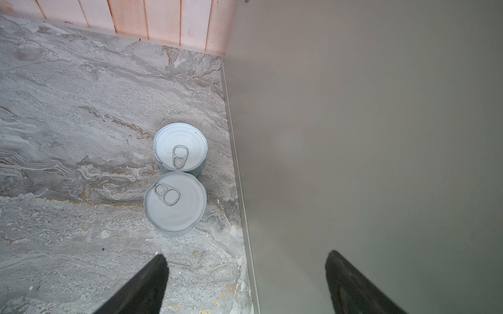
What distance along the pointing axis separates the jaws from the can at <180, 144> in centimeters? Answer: 18.2 centimeters
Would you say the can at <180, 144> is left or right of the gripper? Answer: left
